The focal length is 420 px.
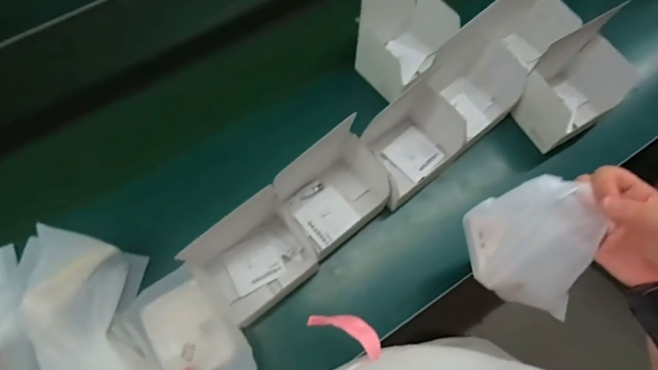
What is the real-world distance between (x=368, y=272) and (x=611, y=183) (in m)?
0.398

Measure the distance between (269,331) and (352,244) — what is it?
18.5 centimetres

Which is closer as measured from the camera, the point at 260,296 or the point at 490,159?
the point at 260,296

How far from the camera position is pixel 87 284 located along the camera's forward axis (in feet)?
1.781

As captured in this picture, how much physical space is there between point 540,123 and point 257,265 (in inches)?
20.96

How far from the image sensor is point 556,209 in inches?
15.58

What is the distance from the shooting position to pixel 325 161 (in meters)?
0.704

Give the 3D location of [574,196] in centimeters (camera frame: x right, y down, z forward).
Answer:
(22.4, 1.1, 38.1)

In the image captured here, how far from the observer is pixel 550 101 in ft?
2.231

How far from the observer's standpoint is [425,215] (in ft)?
2.367

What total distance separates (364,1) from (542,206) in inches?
16.76

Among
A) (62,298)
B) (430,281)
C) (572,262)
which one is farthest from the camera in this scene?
(430,281)

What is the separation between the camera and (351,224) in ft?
2.214

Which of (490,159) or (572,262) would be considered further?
(490,159)

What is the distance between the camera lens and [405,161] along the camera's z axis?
72.6 cm

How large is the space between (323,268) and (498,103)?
42.6 centimetres

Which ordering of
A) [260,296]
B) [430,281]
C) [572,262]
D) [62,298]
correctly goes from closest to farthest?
[572,262] → [62,298] → [260,296] → [430,281]

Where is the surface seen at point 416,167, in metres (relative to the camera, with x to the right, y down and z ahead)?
(0.151, -0.030, 0.722)

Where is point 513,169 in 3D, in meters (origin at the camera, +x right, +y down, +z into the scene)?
(0.339, -0.028, 0.768)

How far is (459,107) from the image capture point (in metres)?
0.749

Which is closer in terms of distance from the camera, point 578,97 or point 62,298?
point 62,298

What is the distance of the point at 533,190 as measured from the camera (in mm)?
403

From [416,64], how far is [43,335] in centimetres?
71.5
